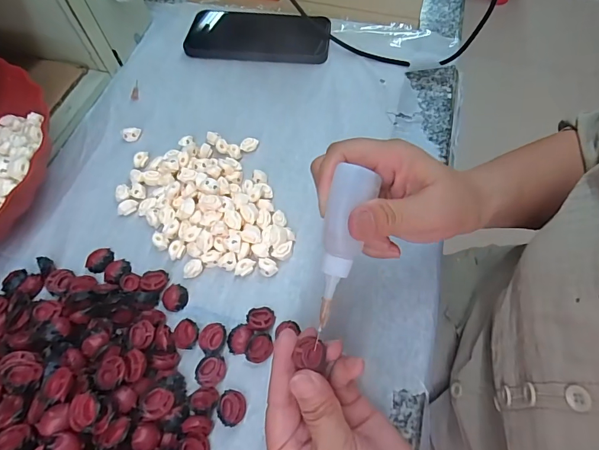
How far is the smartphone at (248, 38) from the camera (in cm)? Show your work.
Edge pixels: (187, 34), (329, 42)
Actual size across the line of sight ≈ 16.8 cm
Apparent size = √((329 − 187)² + (42 − 34)²) = 142 px
Focal length ≈ 400 px
Depth = focal length × actual size ÷ apparent size = 400 × 16.8 ÷ 142 = 47.3 cm
